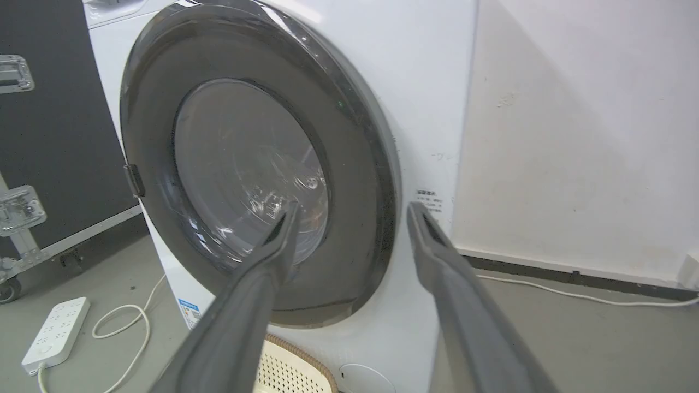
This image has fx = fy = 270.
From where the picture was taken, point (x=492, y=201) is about 80.9 centimeters away.
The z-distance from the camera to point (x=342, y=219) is 33.4 centimeters.
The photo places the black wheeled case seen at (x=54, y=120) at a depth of 82.0 centimeters.
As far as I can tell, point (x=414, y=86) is 27.4 centimeters from the camera.
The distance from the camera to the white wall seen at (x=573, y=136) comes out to 66.9 centimeters.
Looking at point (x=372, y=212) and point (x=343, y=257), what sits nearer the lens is point (x=372, y=212).
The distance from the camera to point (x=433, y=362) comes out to 41.2 centimeters.
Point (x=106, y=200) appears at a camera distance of 100.2 centimeters.
